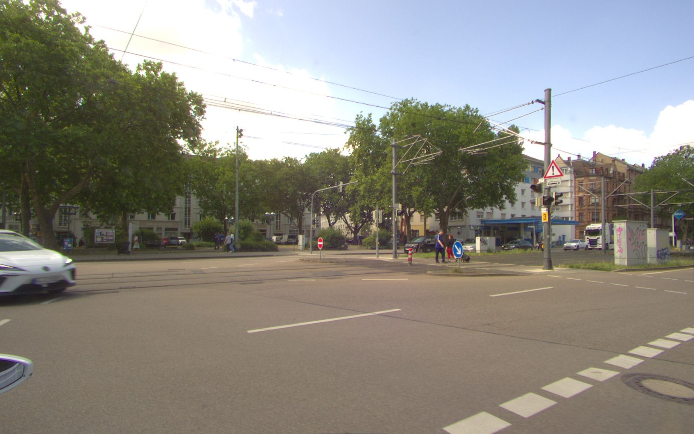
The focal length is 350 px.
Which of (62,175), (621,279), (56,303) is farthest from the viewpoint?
(62,175)

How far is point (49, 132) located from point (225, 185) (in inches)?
1262

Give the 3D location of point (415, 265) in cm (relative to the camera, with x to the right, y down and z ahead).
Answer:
(332, 198, 1736)

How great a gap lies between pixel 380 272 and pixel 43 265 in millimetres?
10043

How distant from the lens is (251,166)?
58.6 m

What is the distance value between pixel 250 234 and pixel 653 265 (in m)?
34.8

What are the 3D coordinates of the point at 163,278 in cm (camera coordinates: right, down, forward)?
(-591, 170, 1137)

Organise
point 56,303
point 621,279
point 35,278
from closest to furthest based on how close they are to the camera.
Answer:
point 56,303, point 35,278, point 621,279

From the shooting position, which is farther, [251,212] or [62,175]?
[251,212]

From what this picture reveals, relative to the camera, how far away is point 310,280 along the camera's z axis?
37.0ft

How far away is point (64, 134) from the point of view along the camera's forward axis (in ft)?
80.4

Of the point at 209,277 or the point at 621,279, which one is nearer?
the point at 209,277

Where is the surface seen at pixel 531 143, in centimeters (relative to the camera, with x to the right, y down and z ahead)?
(799, -335, 1543)

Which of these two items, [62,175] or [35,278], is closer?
[35,278]

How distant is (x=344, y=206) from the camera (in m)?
66.0

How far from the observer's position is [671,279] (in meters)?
13.5

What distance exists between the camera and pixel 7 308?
675 centimetres

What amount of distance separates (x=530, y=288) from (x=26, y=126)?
3038 centimetres

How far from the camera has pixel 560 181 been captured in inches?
578

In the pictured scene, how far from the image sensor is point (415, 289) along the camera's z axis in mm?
9736

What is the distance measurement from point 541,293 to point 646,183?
90934 mm

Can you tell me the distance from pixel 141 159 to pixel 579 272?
3045 cm

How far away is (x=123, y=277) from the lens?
11341mm
